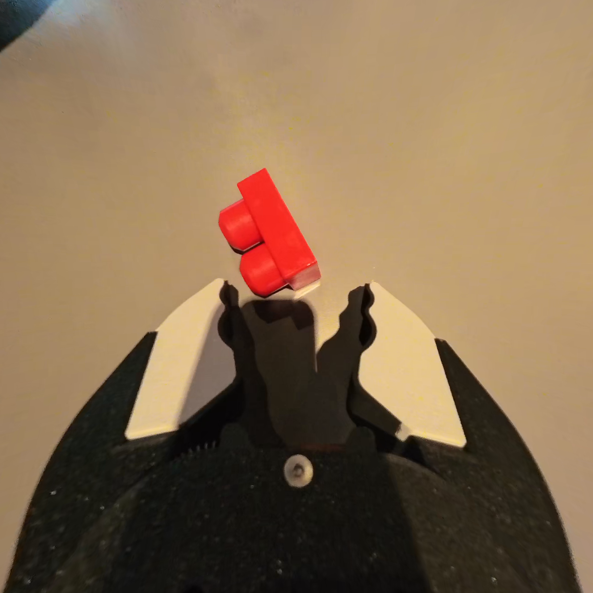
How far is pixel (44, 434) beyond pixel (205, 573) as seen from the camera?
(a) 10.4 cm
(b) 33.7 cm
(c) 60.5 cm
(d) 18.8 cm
a
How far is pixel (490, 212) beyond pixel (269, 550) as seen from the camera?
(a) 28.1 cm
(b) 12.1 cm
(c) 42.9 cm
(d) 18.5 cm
b
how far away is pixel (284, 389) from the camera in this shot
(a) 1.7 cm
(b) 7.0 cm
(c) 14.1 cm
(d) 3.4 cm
c
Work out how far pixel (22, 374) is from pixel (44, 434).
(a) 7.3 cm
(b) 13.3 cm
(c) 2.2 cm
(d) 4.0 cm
d
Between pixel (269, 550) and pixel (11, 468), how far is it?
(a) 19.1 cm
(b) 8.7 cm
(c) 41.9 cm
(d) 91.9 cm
a
